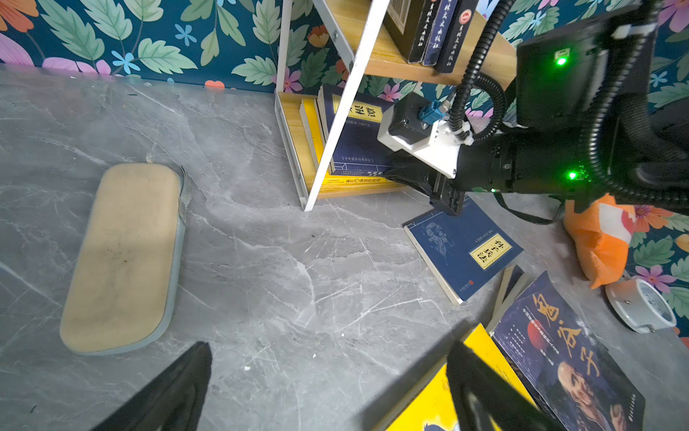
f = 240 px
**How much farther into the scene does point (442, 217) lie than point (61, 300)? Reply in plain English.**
0.196 m, approximately.

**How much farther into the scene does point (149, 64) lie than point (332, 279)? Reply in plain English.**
0.075 m, approximately.

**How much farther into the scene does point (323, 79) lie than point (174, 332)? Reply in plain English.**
0.255 m, approximately.

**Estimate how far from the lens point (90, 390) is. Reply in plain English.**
Somewhere near 0.201 m.

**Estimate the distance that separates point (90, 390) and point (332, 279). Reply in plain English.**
Around 0.239 m, point to point.

